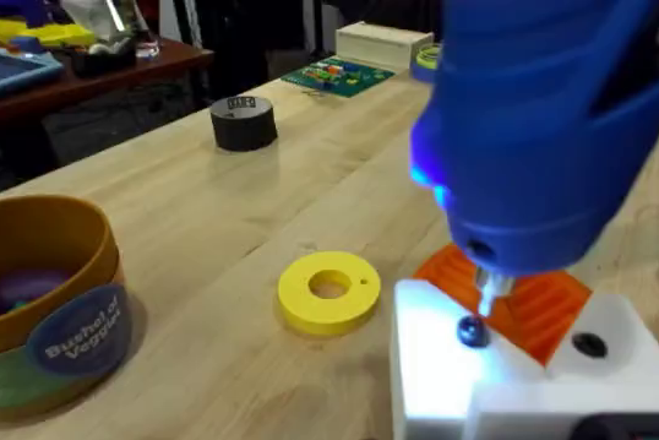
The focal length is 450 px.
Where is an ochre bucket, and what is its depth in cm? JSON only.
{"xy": [48, 308], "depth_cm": 25.5}
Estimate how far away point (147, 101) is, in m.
3.14
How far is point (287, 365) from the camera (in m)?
0.34
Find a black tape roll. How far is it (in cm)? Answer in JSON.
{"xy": [241, 123], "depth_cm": 59.4}
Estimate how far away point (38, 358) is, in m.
0.27
